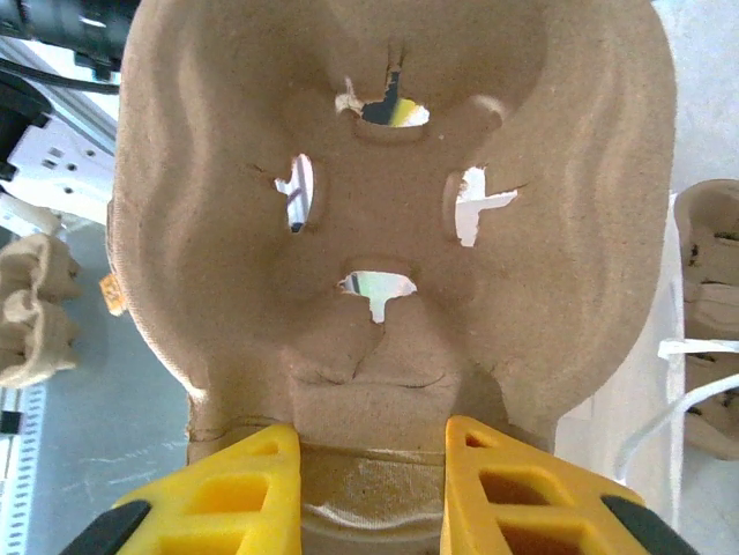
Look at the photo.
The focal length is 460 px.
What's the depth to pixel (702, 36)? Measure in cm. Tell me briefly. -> It's roughly 50.6 cm from the lens.
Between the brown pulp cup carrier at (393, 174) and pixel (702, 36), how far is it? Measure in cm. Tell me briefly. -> Approximately 58.1 cm.
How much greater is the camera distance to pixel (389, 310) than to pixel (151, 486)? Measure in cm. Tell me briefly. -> 5.2 cm, approximately.
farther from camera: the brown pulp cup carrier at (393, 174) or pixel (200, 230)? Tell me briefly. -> The brown pulp cup carrier at (393, 174) is the farther one.
